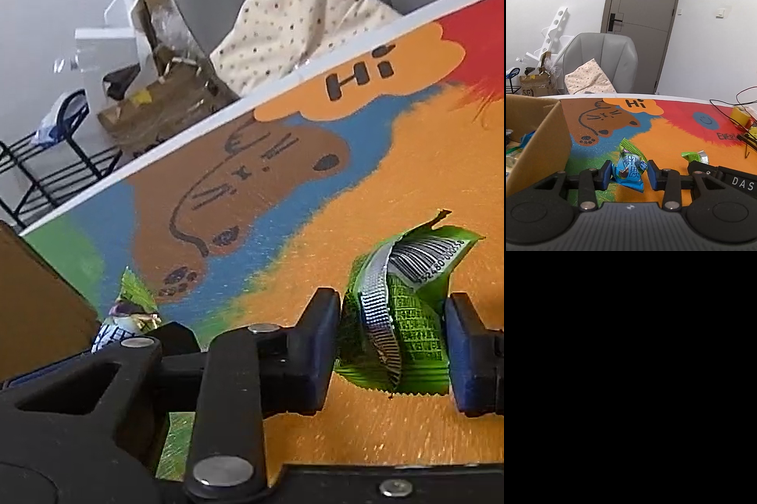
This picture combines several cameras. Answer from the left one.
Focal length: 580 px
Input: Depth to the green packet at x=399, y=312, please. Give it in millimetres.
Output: 130 millimetres
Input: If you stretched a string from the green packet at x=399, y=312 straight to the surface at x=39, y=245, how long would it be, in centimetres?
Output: 45.2 centimetres
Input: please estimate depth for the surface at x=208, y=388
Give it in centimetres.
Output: 8.2 centimetres
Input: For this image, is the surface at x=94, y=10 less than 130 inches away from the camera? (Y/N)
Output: Y
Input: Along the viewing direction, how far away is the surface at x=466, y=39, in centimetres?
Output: 34.4 centimetres
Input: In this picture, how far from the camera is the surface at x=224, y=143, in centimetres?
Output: 43.8 centimetres
